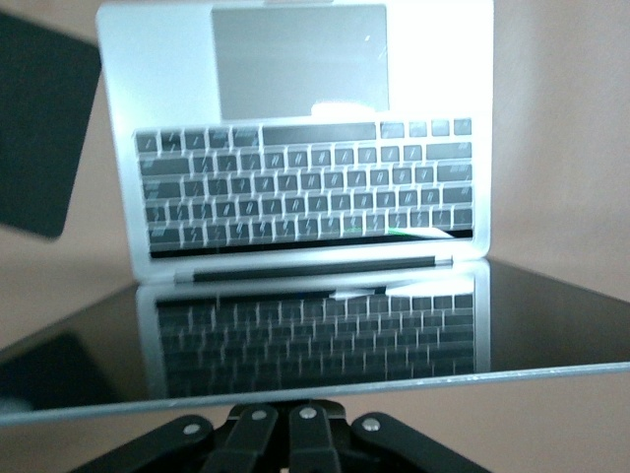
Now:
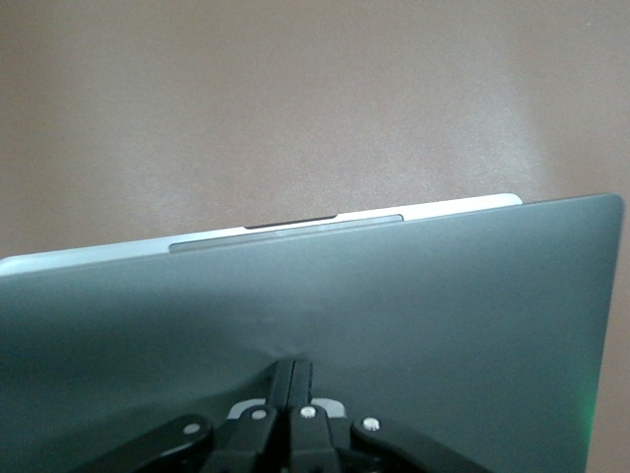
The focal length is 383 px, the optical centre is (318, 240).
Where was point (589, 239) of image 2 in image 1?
out of view
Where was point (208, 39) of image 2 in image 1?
out of view
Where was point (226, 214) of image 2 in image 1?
out of view
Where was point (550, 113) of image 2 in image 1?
out of view
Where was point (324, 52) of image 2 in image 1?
out of view
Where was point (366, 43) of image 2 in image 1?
out of view
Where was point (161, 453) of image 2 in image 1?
on the gripper
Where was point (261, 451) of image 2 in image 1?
on the gripper
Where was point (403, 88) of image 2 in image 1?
out of view
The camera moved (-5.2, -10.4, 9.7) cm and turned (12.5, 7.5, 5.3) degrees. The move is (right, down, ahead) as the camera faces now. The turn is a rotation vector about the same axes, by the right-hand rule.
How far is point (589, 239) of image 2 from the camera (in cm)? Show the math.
Same point in image 1: out of view, so can't triangulate
Estimated depth ≈ 14.6 cm
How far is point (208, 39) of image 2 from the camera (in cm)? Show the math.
Same point in image 1: out of view, so can't triangulate
Estimated depth ≈ 22.2 cm
